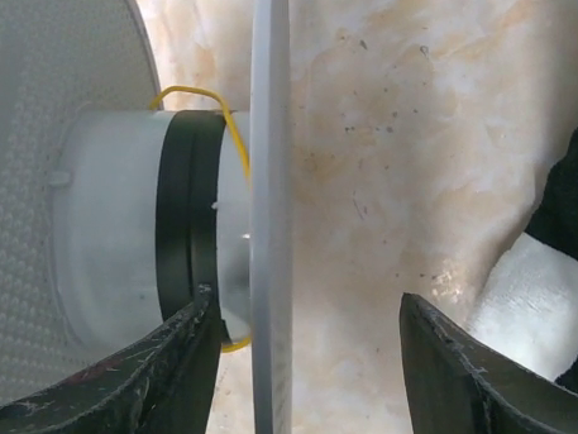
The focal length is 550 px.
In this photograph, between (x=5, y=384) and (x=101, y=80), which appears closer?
(x=5, y=384)

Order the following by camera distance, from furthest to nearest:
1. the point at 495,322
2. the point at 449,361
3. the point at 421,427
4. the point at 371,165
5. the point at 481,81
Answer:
the point at 371,165 → the point at 481,81 → the point at 495,322 → the point at 421,427 → the point at 449,361

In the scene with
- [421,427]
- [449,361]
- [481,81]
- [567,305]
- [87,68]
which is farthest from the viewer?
[481,81]

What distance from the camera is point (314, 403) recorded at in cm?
30.7

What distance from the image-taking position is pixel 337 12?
0.268 meters

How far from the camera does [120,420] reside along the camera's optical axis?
77mm

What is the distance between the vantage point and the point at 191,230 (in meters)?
0.158

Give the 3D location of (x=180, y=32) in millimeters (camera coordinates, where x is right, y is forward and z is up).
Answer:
(-58, 303, 100)

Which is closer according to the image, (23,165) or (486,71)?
(23,165)

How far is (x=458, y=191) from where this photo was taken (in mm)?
258

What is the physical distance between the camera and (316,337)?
299mm

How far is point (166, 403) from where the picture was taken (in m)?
0.097

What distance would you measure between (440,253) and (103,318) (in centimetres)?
16.5

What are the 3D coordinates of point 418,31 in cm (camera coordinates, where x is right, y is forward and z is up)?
(6.1, 25.4, 8.7)

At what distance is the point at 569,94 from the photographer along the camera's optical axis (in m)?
0.233

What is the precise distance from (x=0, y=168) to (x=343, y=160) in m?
0.172

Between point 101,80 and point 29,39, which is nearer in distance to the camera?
point 29,39

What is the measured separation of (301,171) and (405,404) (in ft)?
0.443

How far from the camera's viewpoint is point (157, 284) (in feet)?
0.526

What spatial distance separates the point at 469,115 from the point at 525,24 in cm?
4.5

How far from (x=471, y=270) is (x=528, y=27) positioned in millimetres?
114

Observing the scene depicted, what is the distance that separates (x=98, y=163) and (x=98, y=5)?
6.0 cm

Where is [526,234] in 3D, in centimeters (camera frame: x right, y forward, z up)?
(10.5, 23.4, -0.8)
